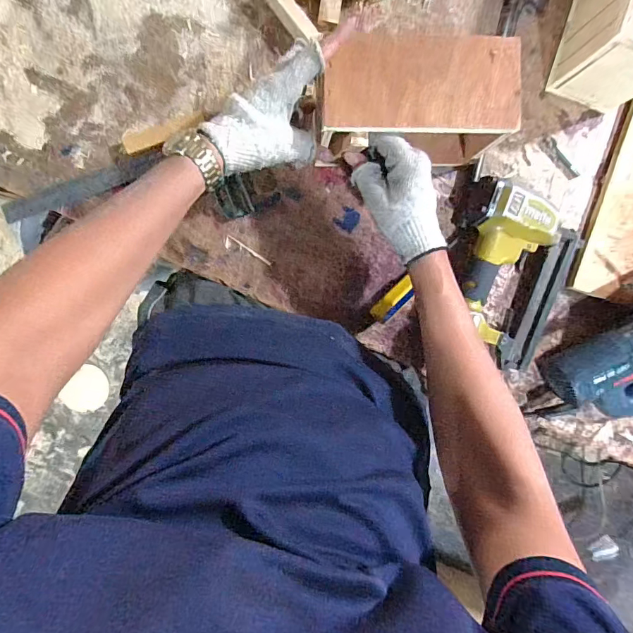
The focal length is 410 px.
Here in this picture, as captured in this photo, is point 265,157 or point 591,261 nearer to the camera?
point 265,157

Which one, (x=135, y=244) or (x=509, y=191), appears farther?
(x=509, y=191)

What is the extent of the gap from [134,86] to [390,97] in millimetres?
300

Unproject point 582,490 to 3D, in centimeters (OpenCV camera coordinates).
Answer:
(84.6, 55.2, 131.1)

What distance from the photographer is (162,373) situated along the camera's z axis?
1.243ft

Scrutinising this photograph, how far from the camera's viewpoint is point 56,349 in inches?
11.75

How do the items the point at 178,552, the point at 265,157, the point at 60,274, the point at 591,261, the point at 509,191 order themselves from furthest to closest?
the point at 591,261, the point at 509,191, the point at 265,157, the point at 60,274, the point at 178,552

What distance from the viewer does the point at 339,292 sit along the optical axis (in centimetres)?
51.8

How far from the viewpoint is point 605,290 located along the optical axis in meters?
0.529

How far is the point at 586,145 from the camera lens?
1.743ft

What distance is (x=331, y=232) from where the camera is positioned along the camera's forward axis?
1.689 feet

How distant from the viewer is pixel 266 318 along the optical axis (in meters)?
0.447

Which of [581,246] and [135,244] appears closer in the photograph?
[135,244]

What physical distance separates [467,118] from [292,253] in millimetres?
238

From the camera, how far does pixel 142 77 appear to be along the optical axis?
1.567ft

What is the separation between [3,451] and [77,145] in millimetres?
380

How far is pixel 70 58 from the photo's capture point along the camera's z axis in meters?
0.467

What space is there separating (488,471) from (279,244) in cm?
33.3

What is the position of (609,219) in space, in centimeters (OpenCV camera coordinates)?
(37.6, -12.4, 52.9)

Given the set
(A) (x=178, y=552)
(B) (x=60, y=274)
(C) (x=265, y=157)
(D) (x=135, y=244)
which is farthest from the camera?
(C) (x=265, y=157)

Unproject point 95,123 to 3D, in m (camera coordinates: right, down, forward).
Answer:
(-0.255, -0.223, 0.476)

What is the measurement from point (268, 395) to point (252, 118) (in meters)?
0.254

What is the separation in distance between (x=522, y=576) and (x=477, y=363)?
0.168 m
